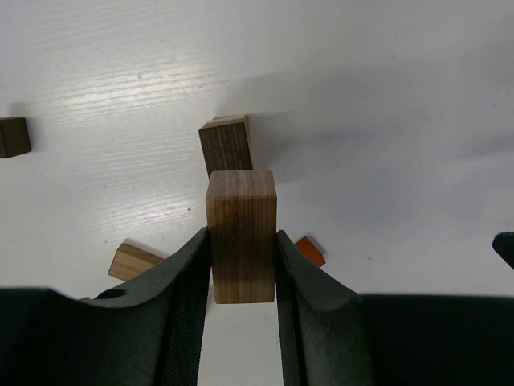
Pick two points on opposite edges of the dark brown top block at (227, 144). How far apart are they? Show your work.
Physical span ≈ 3.0 cm
Opposite edges: (202, 148), (249, 141)
Span in the image = √((249 − 202)² + (148 − 141)²) = 48 px
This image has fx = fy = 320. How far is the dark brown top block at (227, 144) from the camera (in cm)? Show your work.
Depth = focal length × physical span ÷ span in the image = 320 × 3.0 ÷ 48 = 20.0 cm
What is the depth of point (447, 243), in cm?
31.4
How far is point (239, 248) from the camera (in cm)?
14.3
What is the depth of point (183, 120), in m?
0.27
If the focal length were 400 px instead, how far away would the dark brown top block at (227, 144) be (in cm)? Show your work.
Depth = focal length × physical span ÷ span in the image = 400 × 3.0 ÷ 48 = 25.0 cm
